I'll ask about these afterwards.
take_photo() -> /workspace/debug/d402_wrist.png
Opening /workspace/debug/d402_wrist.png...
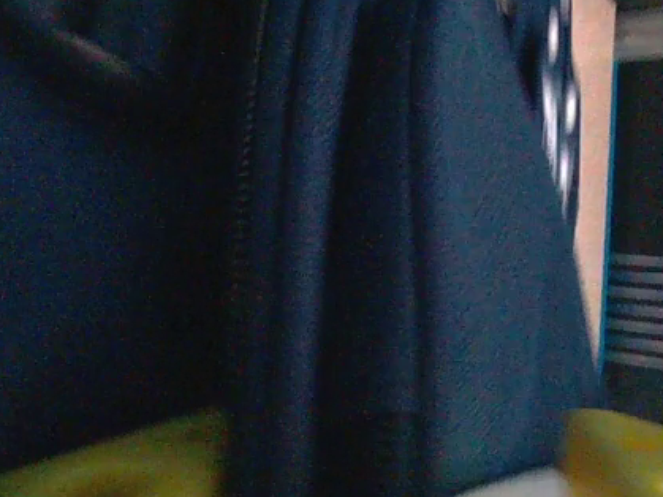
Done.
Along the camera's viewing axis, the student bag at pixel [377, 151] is 8.6 centimeters out.
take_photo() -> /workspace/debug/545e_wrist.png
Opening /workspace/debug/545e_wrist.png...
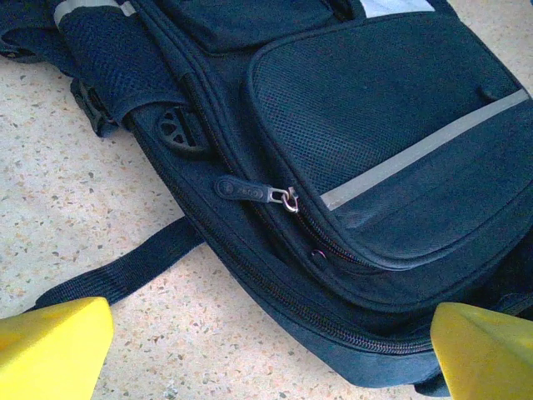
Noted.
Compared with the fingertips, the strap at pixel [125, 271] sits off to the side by 9.4 centimeters to the left.
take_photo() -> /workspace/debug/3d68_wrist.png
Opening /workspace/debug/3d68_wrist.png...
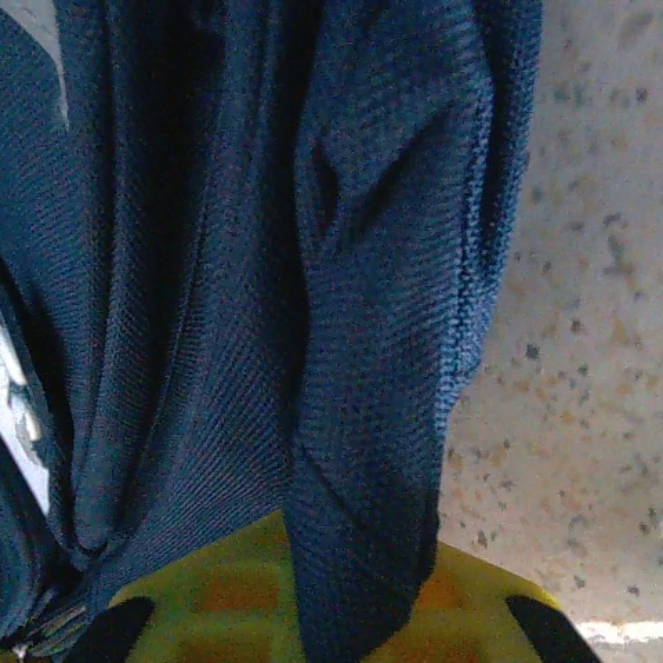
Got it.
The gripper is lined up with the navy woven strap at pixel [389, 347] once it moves 0.7 centimeters to the right and 4.1 centimeters up.
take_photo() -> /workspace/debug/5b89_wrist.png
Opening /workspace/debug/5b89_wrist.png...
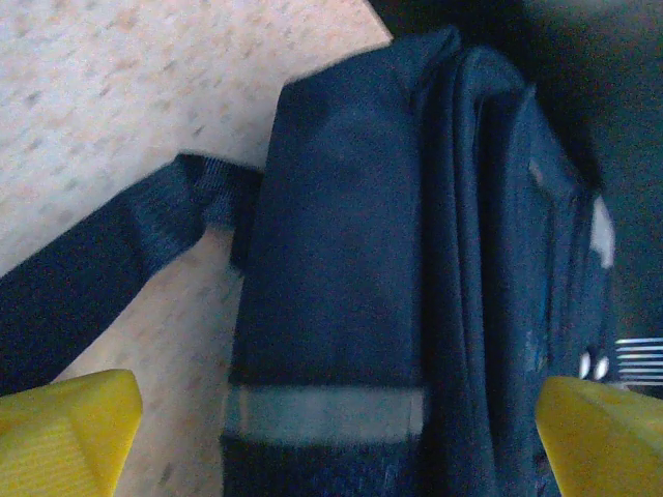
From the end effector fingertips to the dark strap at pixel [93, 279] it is 7.4 centimeters.
